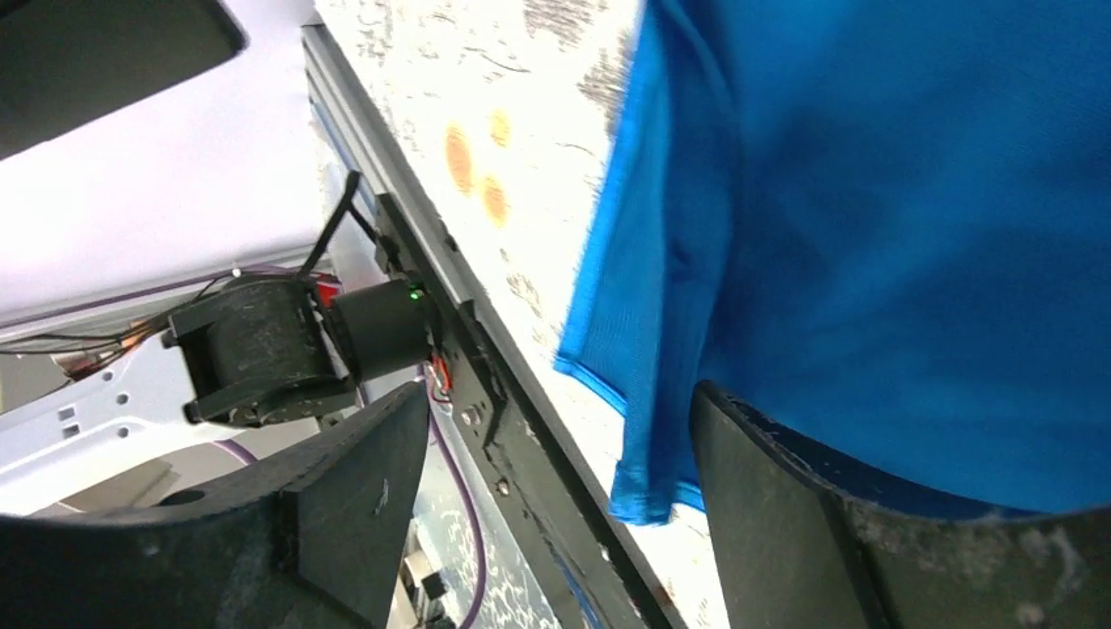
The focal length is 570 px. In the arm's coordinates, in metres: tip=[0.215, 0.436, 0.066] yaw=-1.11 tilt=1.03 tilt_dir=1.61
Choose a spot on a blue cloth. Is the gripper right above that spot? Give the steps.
Blue cloth: at (847, 261)
Spot straight below the gripper: (708, 331)
Gap right in the picture ~ 0.035 m
Gap up in the picture ~ 0.035 m
Picture right, in the arm's axes = (cos(yaw), sin(yaw)) = (cos(-1.11), sin(-1.11)) = (0.445, -0.896)
Picture up, in the arm's axes = (-sin(yaw), cos(yaw)) = (0.896, 0.445)
Move = gap right * picture right + gap up * picture up = 0.035 * (0.445, -0.896) + 0.035 * (0.896, 0.445) = (0.047, -0.016) m
New position = tip + move = (0.215, 0.436) + (0.047, -0.016) = (0.262, 0.420) m
Distance to move = sqrt(0.047**2 + (-0.016)**2) = 0.050 m
Lined up (within 0.02 m)? 0.050 >= 0.02, so no
